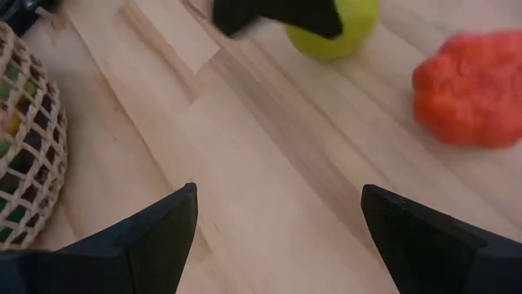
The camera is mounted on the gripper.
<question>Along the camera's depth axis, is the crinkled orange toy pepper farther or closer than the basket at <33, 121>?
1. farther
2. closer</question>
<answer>2. closer</answer>
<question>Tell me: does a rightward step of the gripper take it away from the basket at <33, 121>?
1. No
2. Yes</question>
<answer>2. Yes</answer>
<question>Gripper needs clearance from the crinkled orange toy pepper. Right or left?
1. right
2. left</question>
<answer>2. left</answer>
